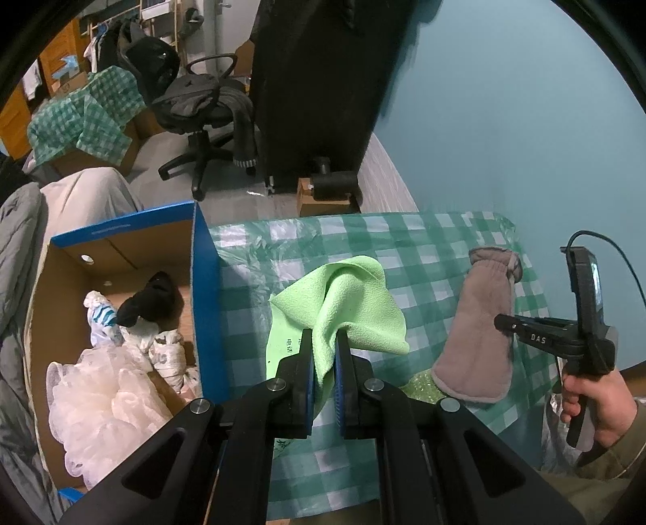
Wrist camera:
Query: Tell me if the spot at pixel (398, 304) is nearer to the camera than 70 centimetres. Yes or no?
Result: yes
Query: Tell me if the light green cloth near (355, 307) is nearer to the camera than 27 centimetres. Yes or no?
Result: yes
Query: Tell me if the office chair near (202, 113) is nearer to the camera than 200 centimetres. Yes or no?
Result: yes
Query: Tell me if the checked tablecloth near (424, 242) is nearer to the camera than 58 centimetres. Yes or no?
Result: yes
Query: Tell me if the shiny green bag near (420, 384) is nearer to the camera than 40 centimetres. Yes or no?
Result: yes
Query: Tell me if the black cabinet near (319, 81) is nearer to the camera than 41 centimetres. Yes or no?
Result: no
